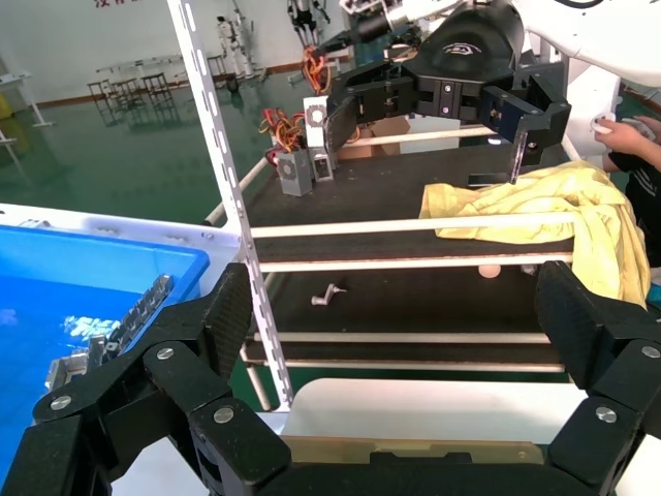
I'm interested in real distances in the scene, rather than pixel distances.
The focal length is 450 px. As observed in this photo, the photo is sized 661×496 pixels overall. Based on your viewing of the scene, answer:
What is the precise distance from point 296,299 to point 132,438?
159.6 centimetres

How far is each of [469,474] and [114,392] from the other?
77mm

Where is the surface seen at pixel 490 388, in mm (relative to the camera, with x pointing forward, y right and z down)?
(767, 282, 247)

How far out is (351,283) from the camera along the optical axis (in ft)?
5.642

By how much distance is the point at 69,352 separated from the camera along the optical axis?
51.4 centimetres

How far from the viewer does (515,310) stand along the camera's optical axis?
144.1 centimetres

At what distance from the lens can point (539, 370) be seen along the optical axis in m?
1.293

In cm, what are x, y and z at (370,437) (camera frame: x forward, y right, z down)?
(71.6, 6.5, 30.6)

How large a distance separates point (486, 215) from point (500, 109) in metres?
0.889

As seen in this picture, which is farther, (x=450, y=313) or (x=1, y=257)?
(x=450, y=313)

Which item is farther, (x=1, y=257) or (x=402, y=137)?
(x=402, y=137)

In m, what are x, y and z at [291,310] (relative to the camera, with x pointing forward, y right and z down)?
(1.627, -0.134, 0.225)

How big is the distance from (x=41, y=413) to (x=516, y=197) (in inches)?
47.62

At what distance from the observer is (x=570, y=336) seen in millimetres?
130

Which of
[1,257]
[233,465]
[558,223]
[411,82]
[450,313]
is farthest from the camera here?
[450,313]

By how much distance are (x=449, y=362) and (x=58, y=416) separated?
1.361 meters

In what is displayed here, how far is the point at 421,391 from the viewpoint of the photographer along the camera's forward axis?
777 millimetres

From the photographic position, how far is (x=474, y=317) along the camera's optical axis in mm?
1447

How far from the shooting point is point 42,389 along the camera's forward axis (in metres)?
0.473

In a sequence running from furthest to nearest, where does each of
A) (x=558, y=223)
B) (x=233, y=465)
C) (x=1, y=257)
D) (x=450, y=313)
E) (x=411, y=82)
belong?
1. (x=450, y=313)
2. (x=558, y=223)
3. (x=1, y=257)
4. (x=411, y=82)
5. (x=233, y=465)

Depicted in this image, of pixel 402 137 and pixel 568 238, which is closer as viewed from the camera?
pixel 568 238

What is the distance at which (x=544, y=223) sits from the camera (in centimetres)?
108.6

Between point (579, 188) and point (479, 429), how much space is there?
74.0 centimetres
